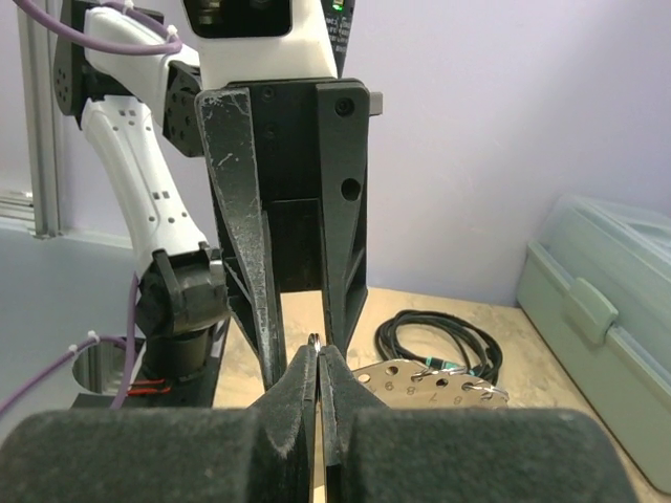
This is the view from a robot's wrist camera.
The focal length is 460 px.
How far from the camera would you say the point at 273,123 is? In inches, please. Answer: About 7.4 inches
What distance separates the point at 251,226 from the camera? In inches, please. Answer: About 7.1 inches
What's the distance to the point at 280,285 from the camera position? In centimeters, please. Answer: About 23.0 centimeters
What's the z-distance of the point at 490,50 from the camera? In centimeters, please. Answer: About 65.4 centimeters
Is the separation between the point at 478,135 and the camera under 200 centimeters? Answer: Yes
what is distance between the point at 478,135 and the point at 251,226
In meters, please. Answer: About 0.611 meters
